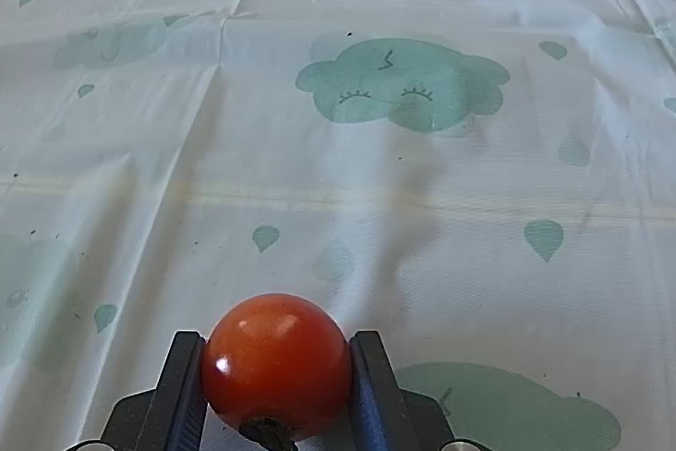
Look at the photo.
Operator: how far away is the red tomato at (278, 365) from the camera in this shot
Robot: 10.6 centimeters
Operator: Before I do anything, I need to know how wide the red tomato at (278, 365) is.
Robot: 3.1 centimeters
